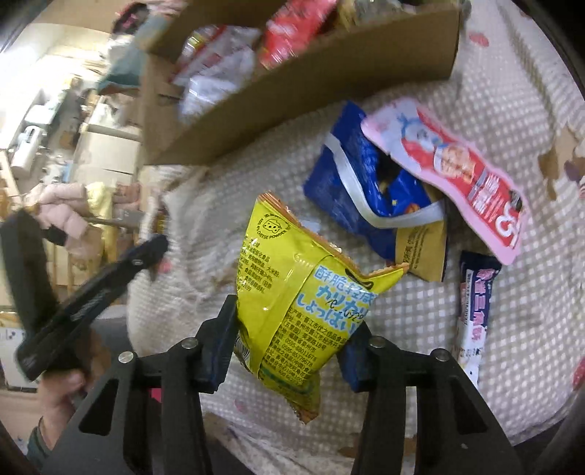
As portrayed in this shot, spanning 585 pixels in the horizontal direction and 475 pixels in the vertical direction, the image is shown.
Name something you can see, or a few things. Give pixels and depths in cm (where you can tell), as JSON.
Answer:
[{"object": "yellow cheese snack bag", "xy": [293, 292], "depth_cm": 8.6}, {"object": "blue packet", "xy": [366, 190], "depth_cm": 10.3}, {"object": "pink-and-red packet", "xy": [457, 172], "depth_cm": 8.5}, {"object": "purple-and-white bar", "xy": [474, 307]}]

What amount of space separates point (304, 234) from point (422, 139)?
8.6 cm

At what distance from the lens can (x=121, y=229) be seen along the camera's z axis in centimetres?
141.5

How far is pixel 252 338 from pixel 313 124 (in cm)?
15.8

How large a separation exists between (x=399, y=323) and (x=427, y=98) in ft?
0.498

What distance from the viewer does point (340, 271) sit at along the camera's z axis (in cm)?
8.4

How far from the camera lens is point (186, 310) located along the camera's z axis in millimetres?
264

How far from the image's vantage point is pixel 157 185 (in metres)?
0.319

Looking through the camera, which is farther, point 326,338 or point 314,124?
point 314,124

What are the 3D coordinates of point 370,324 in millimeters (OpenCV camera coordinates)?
(57, 53, 132)

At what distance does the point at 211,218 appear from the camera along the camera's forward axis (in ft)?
0.731

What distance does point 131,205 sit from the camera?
1.861 metres

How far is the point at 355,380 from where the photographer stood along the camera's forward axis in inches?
2.46

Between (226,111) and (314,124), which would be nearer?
(226,111)

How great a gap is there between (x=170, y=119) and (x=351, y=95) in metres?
0.198

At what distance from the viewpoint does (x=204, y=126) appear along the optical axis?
0.144 m

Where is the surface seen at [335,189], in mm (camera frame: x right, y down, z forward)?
(32, -33, 133)

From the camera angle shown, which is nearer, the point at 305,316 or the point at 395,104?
the point at 305,316
